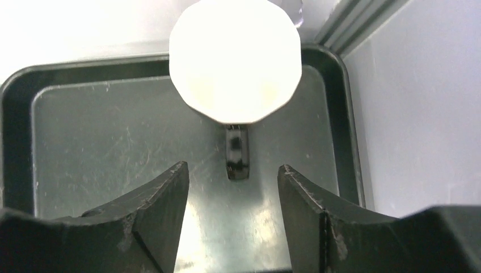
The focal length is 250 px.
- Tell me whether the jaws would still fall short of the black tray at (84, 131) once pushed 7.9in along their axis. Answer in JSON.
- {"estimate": false}
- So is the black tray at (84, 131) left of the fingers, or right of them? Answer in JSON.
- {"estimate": "left"}
